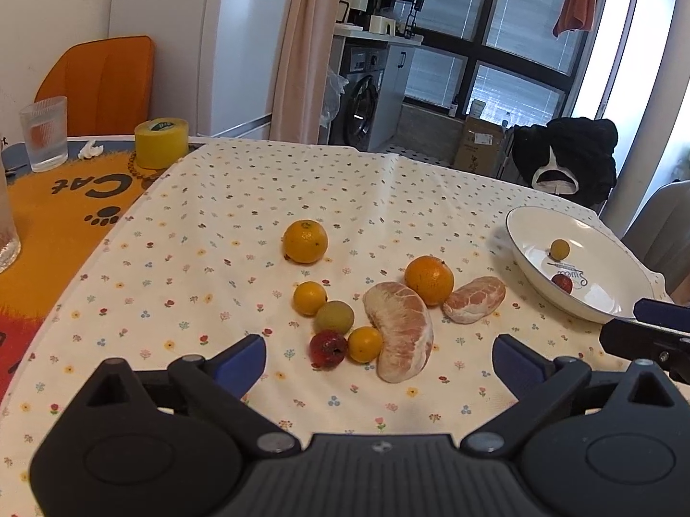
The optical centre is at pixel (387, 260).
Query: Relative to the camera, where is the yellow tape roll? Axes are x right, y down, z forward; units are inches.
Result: (-11.3, -5.9, 15.2)
